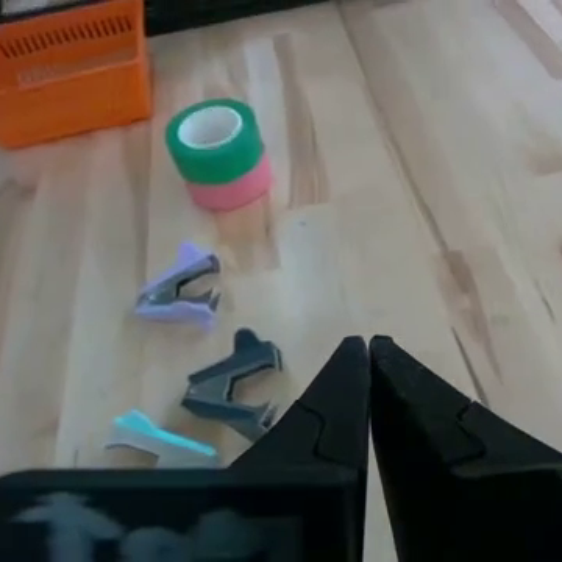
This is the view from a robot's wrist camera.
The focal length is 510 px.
Quick one: is the green roll seen at x=211, y=135 under 3 centimetres wide? (yes/no)
No
I want to know how far the green roll seen at x=211, y=135 is from the camera. A rough figure will do. Write numbers in words.
Thirty-four centimetres
